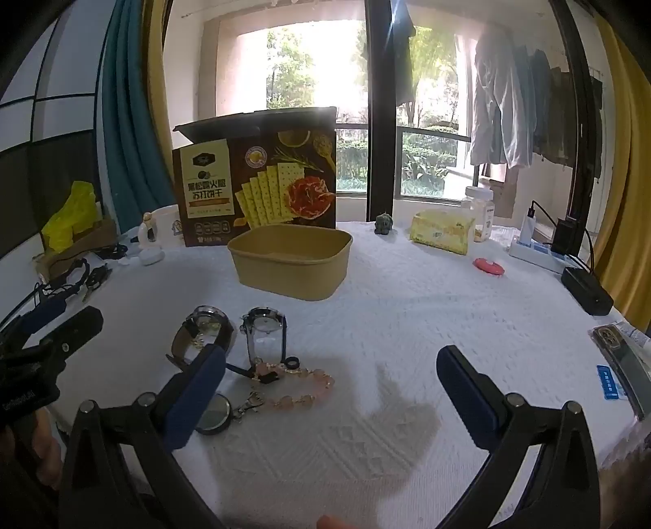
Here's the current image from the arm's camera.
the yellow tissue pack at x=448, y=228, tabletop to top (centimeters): 6.3
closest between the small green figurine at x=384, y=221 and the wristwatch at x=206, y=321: wristwatch
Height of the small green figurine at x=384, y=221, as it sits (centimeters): 2.7
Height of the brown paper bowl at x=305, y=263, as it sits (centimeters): 5.4
